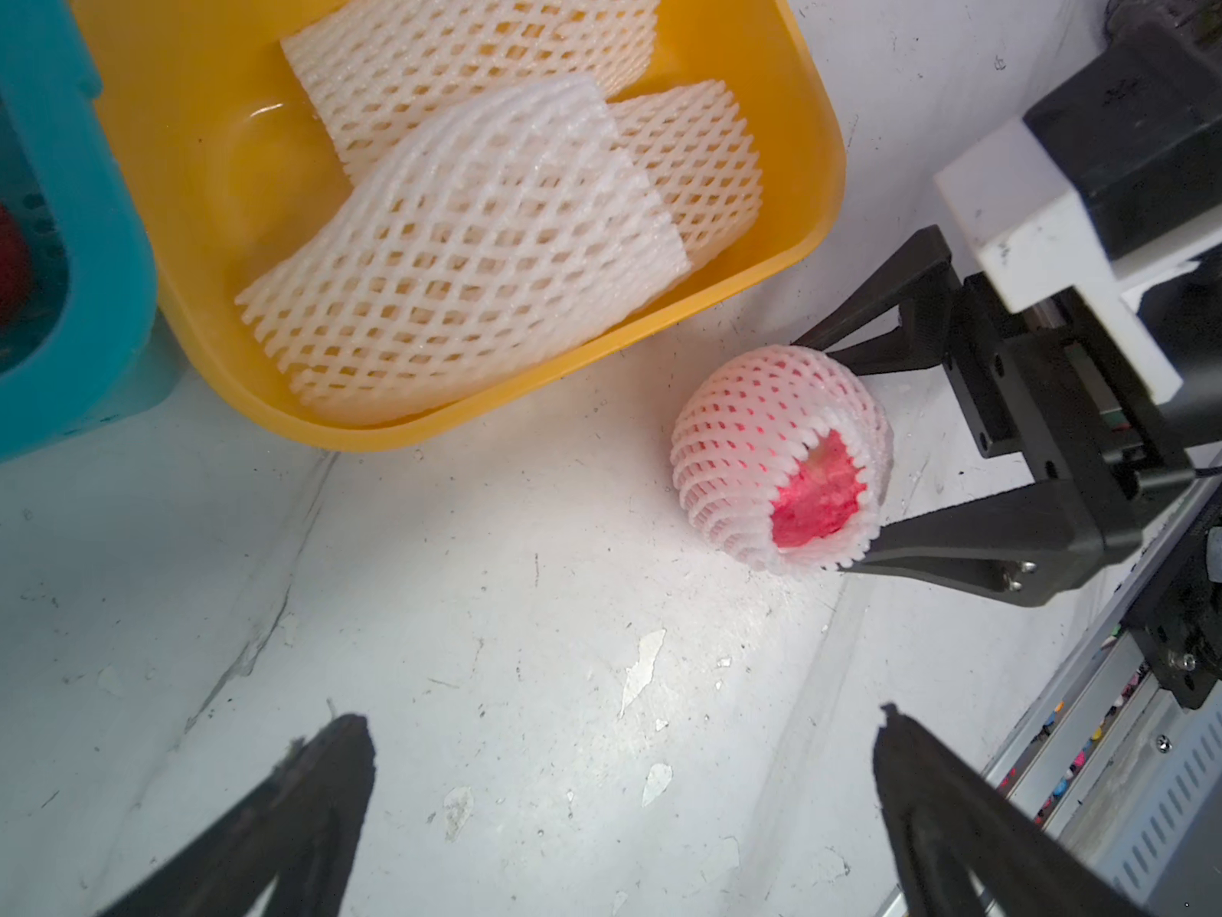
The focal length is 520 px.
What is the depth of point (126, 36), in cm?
14.9
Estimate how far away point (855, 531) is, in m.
0.182
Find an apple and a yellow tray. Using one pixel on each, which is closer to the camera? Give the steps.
Apple: at (817, 502), depth ≈ 18.8 cm
Yellow tray: at (785, 158), depth ≈ 23.2 cm
Compare the depths: 18.8 < 23.2
Closer: apple
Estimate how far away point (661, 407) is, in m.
0.249
